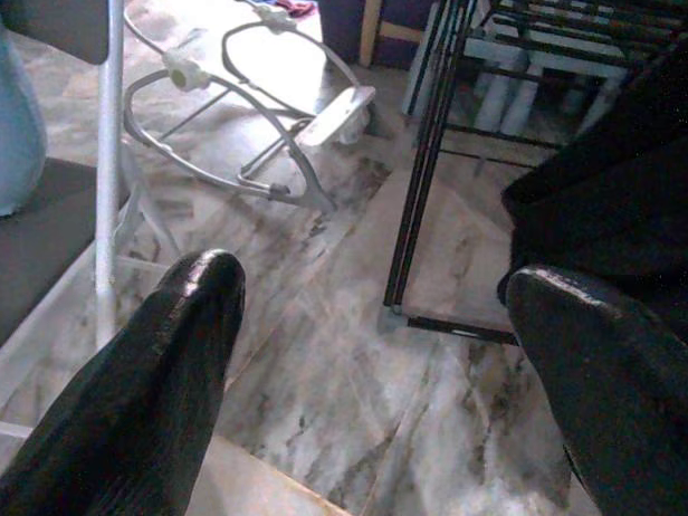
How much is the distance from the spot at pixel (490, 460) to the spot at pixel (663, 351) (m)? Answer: 0.786 meters
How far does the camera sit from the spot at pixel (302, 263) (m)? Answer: 0.979 meters
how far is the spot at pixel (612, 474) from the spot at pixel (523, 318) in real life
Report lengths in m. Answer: 0.035 meters
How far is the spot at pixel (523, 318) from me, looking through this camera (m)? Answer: 0.097 meters
